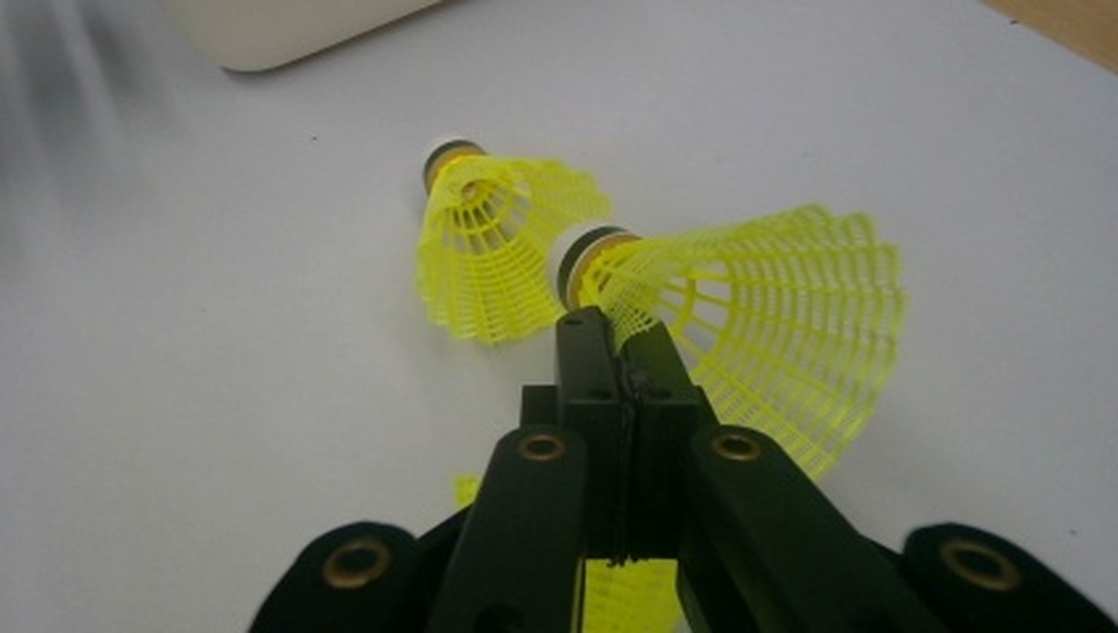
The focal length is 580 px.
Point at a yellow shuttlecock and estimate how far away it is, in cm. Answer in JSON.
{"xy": [507, 204], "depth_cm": 21.0}
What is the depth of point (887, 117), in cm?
23.5
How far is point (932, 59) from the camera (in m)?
0.251
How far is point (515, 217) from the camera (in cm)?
21.0
